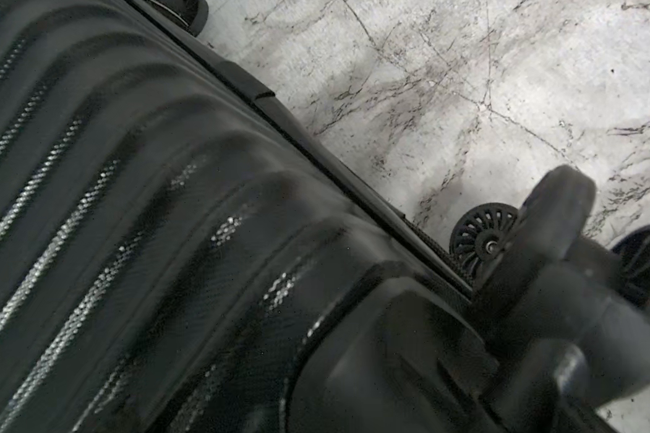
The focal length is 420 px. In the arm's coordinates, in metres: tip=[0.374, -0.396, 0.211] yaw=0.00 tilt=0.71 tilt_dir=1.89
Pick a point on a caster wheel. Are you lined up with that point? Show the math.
Caster wheel: pixel (194, 13)
Spot straight below the gripper: (333, 412)
Offset right in the image: about -0.169 m
Offset up in the image: about 0.226 m
Image right, in the arm's axes = (cos(yaw), sin(yaw)) = (cos(0.00), sin(0.00)) = (1.000, 0.000)
Image up, in the arm's axes = (-sin(yaw), cos(yaw)) = (0.000, 1.000)
Move = offset right * image right + offset up * image up = -0.169 * (1.000, 0.000) + 0.226 * (0.000, 1.000) = (-0.169, 0.226) m
Target = tip + move = (0.374, -0.396) + (-0.169, 0.226) = (0.205, -0.170) m
Length of the move = sqrt((-0.169)^2 + 0.226^2) = 0.282 m
Lined up (within 0.02 m)? 0.282 >= 0.02, so no
